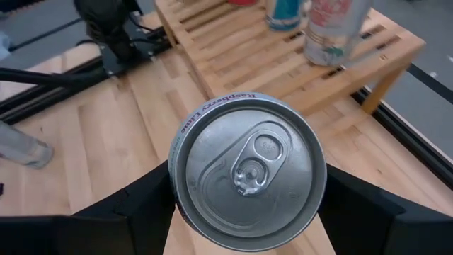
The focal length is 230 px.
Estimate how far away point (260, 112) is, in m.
0.091
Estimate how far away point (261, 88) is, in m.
0.288
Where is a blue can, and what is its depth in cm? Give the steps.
Pixel: (282, 20)
Opposite edges: (266, 15), (301, 15)
Apparent size = 301 − 266 = 35 px
Physical size ≈ 4.6 cm
Distance = focal length × physical size ÷ apparent size = 230 × 4.6 ÷ 35 = 30.2 cm
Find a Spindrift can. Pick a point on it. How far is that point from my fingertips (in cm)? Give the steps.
Where the fingertips would meet: at (246, 167), depth ≈ 10.9 cm
Spindrift can: at (248, 163), depth ≈ 8.9 cm
Ahead = object depth − fingertip depth = 8.9 − 10.9 = -2.0 cm
Right of the fingertips ≈ -0.1 cm
Down from the fingertips ≈ -0.5 cm
Total distance = √(ahead² + right² + down²) = √((-2.0)² + (-0.1)² + (-0.5)²) = 2.1 cm
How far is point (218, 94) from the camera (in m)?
0.291
